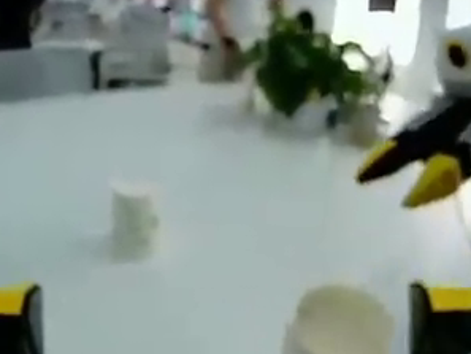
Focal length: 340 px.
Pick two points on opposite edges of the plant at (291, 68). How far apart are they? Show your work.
True size ≈ 34.7 cm
Edge pixels: (248, 52), (366, 96)
Apparent size = √((366 - 248)² + (96 - 52)²) = 126 px
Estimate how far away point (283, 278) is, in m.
0.38
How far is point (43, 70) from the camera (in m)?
1.07
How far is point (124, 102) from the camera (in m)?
1.09
